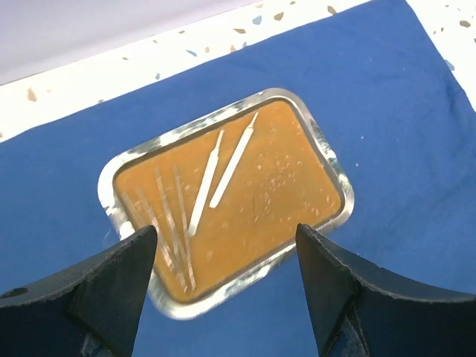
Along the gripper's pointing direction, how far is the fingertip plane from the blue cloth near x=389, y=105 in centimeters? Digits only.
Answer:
26.3
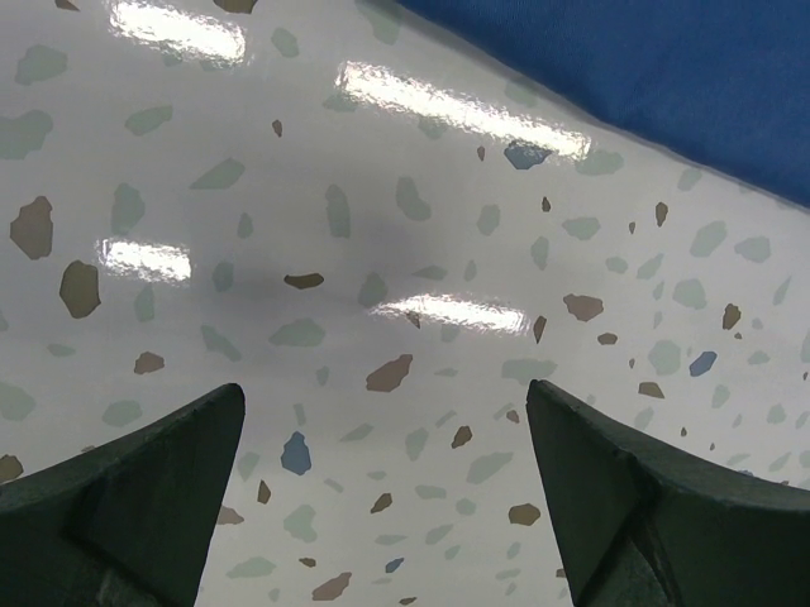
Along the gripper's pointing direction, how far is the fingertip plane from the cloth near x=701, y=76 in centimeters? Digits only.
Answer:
9.8
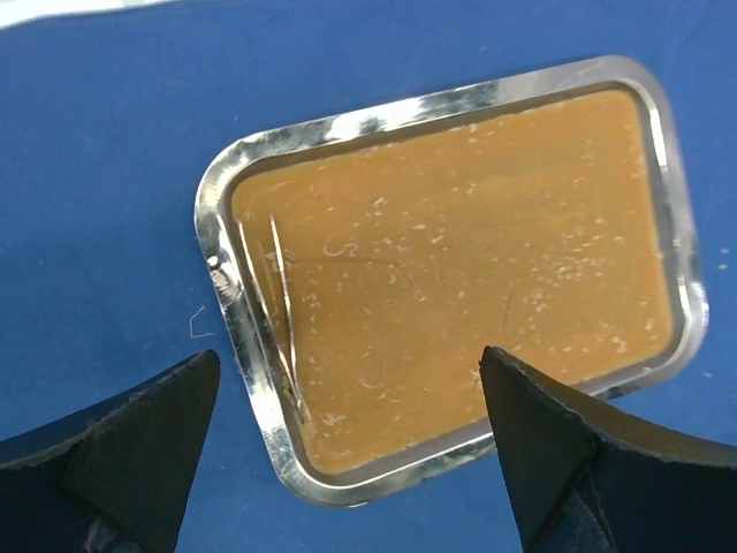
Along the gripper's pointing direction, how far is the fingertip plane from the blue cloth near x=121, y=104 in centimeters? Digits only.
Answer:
10.9
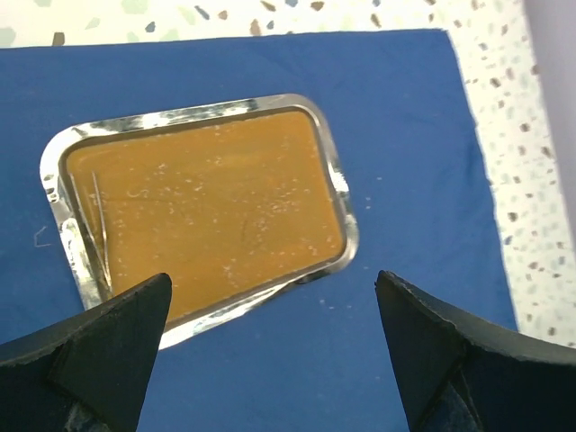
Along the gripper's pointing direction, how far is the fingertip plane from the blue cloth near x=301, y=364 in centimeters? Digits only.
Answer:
4.4
